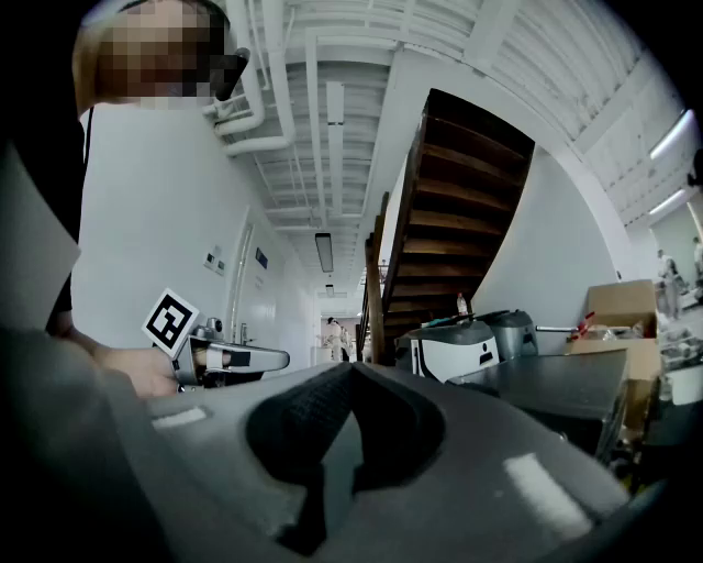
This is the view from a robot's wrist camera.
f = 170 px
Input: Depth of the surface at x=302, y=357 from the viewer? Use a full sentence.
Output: The range from the camera to the surface at x=302, y=357 is 3006 millimeters.
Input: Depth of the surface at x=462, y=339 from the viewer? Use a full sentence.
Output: The range from the camera to the surface at x=462, y=339 is 818 millimeters.
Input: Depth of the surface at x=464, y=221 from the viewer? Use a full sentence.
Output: The range from the camera to the surface at x=464, y=221 is 1407 millimeters.
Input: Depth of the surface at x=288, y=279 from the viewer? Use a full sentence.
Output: The range from the camera to the surface at x=288, y=279 is 2431 millimeters.
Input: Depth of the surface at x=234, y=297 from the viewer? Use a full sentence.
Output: The range from the camera to the surface at x=234, y=297 is 1098 millimeters.
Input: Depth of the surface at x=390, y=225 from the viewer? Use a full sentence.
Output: The range from the camera to the surface at x=390, y=225 is 1846 millimeters.
